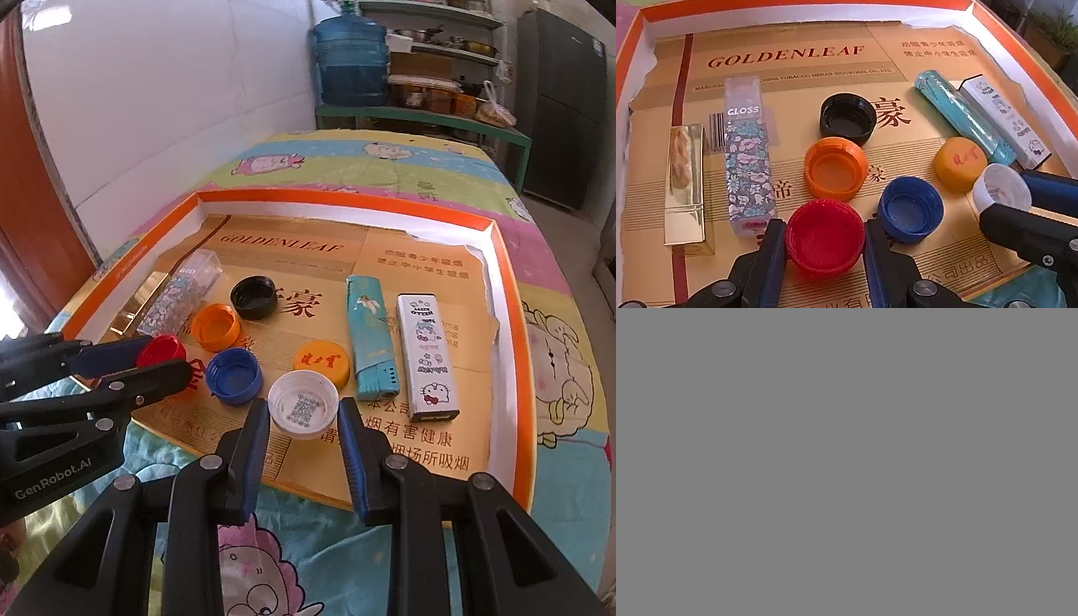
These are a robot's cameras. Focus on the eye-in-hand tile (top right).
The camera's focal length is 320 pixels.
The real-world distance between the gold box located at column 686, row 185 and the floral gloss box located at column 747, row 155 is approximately 30 millimetres.
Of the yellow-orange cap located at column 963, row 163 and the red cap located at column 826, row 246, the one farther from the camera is the yellow-orange cap.
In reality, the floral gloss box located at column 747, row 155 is 20 millimetres wide.
